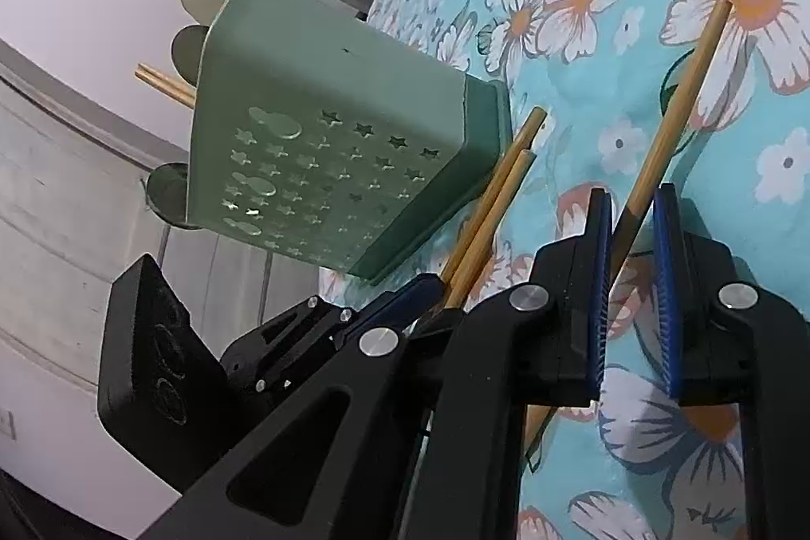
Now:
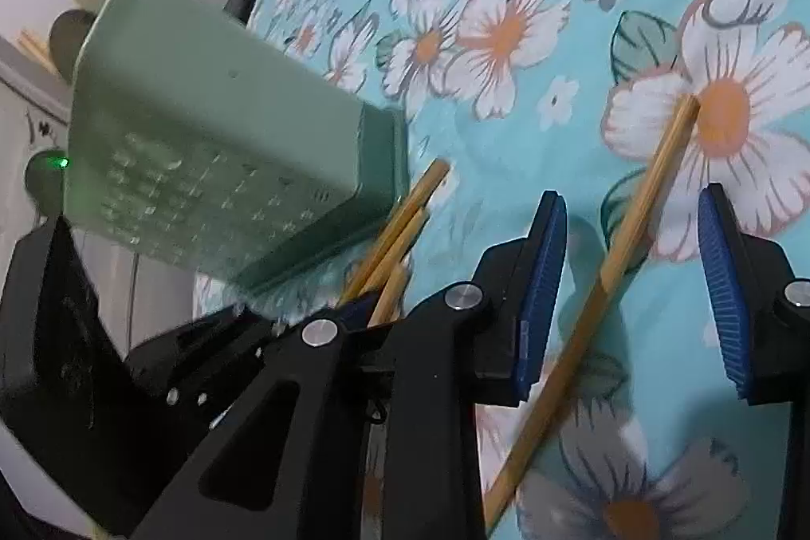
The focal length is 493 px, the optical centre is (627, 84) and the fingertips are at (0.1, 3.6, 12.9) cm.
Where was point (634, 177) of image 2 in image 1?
[685, 60]
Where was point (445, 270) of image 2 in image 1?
[539, 195]
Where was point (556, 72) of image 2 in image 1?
[626, 6]
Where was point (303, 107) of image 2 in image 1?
[412, 76]
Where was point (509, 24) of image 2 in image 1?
out of view
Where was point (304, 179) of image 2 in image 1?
[415, 136]
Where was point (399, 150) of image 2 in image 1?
[503, 113]
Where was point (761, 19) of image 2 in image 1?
out of view
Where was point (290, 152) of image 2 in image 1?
[402, 112]
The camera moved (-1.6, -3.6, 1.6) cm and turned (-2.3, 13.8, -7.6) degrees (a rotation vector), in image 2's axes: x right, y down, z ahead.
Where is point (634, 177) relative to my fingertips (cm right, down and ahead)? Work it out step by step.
In image 1: (685, 60)
Lens distortion: small
Corrected for the turn = (685, 60) rotated by (2.3, -13.8, 7.6) degrees = (570, 40)
Parallax in y = 40 - 177 = -137 px
Pixels from centre = 40 - 84 = -44 px
Depth = (focal length * move down - pixels from centre * move ahead) / parallax = (493 * (-3.6) - (-44) * 1.6) / (-137) = (-1774.8 - (-70.4)) / (-137) = -1704.4 / (-137) = 12.4 cm
Right of the camera = (x - centre x) * depth / focal length = (634 - 627) * 12.4 / 493 = 0.2 cm
Down from the camera = (y - centre y) * depth / focal length = (177 - 84) * 12.4 / 493 = 2.3 cm
Offset = (right, down, depth) - fingertips = (0.2, 2.3, 12.4) - (0.1, 3.6, 12.9) = (0.1, -1.3, -0.5) cm
Between the fingers? maybe
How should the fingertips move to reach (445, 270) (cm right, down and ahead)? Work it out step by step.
In image 1: (539, 195)
Lens distortion: too large to triangulate
Estimated depth ~ 15.1 cm
Right of the camera ~ -6.2 cm
Down from the camera ~ 6.3 cm
Offset = (right, down, depth) - fingertips = (-6.2, 6.3, 15.1) - (0.1, 3.6, 12.9) = (-6.3, 2.7, 2.2) cm
Between the fingers? no
